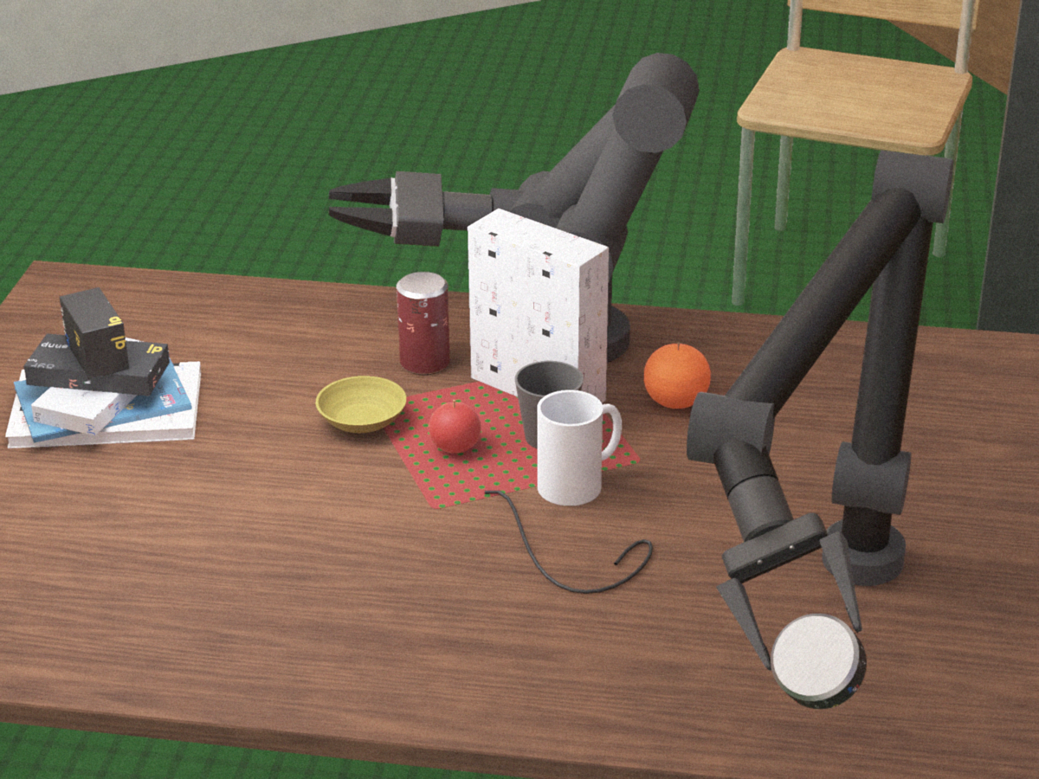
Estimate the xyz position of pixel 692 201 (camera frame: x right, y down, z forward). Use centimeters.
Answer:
(42.4, -46.2, 493.6)

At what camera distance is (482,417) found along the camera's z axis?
2541 millimetres

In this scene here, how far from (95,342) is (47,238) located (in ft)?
8.010

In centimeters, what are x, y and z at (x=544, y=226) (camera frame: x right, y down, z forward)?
(3.1, -20.3, 250.0)

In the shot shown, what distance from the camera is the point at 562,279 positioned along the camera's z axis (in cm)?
243.9

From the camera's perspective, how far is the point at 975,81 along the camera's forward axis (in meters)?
5.531

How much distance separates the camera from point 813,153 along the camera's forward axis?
5157 mm

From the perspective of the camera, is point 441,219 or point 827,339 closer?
point 827,339

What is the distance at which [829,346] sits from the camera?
2.683m

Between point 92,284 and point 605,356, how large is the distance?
2.563ft

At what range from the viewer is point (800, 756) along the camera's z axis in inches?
79.38

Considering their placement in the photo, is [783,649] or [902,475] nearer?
[783,649]

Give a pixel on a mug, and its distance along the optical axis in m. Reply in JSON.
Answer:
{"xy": [572, 446], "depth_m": 2.334}

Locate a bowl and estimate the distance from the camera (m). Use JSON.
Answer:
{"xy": [361, 403], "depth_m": 2.561}

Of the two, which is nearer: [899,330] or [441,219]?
[899,330]

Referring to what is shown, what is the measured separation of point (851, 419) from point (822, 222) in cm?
236.8

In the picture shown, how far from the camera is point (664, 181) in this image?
5029mm

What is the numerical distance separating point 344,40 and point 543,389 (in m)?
3.496

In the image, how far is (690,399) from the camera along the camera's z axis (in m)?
2.523
